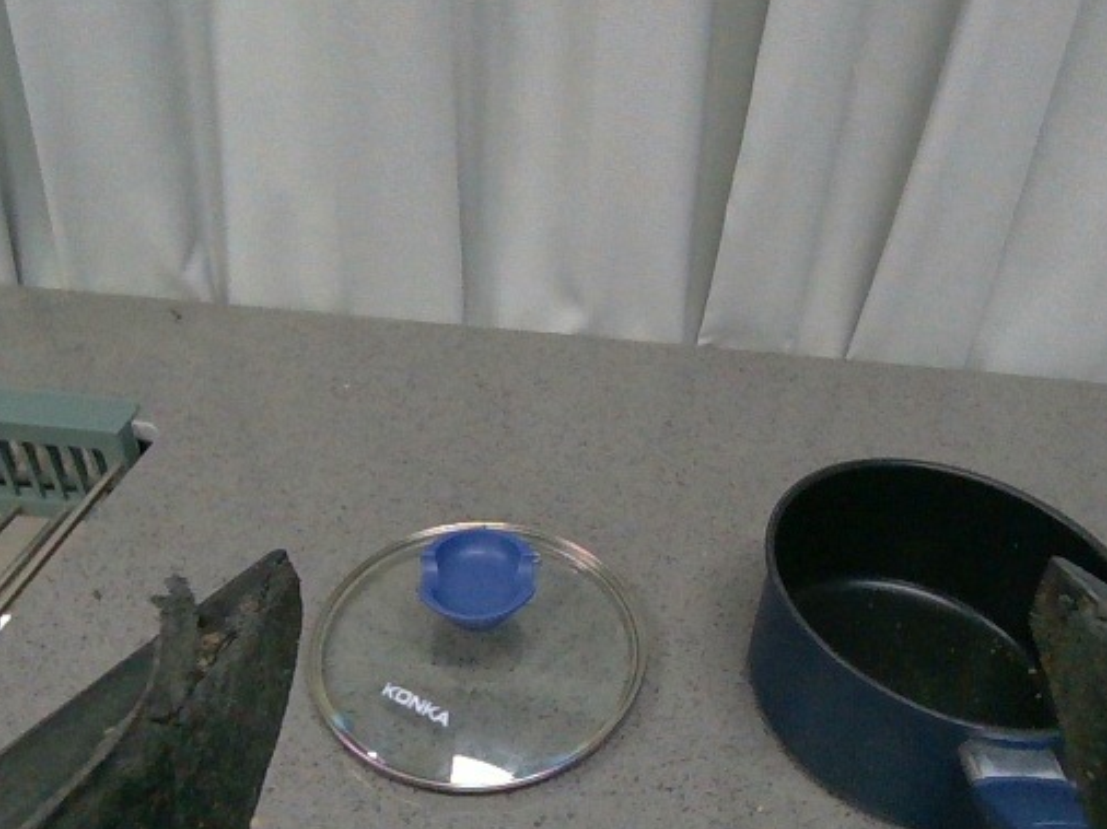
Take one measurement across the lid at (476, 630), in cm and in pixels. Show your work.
Actual span ≈ 12.5 cm
Endpoints: (476, 523), (476, 790)
Span in pixels = 790 - 523 = 267 px
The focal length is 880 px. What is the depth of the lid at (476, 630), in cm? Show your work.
Distance = focal length × actual span / span in pixels = 880 × 12.5 / 267 = 41.2 cm
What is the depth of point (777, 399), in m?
0.67
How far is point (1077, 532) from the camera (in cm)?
42.1
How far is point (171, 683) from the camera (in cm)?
7.4
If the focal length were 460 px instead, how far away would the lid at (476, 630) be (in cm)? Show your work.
Distance = focal length × actual span / span in pixels = 460 × 12.5 / 267 = 21.5 cm
